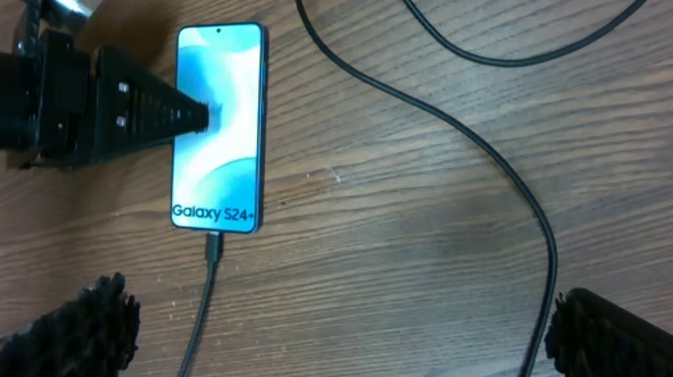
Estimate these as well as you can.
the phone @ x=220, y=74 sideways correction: Left by 0.103 meters.
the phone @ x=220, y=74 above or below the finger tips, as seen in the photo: Above.
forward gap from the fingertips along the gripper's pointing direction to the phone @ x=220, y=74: 0.248 meters.
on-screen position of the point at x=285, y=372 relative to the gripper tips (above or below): Below.
